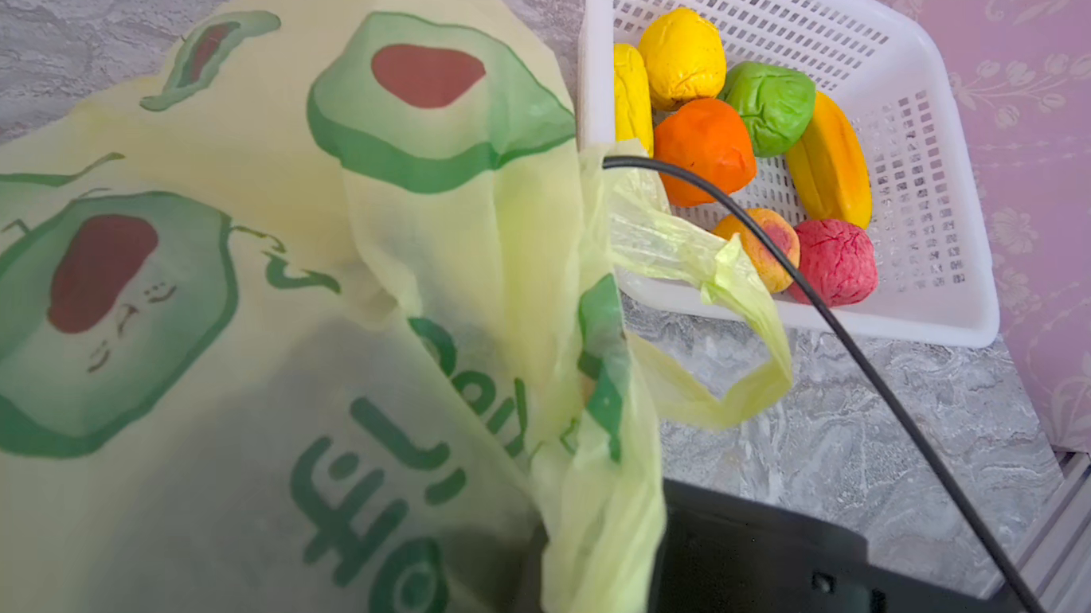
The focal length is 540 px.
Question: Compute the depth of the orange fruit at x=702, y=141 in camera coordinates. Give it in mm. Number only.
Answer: 371

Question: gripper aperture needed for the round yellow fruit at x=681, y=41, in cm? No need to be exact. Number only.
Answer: 6

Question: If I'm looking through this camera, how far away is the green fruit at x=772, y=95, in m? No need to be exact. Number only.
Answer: 0.41

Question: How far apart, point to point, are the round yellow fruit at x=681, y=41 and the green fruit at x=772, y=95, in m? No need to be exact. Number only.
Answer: 0.09

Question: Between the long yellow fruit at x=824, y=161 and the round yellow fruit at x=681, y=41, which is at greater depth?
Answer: long yellow fruit

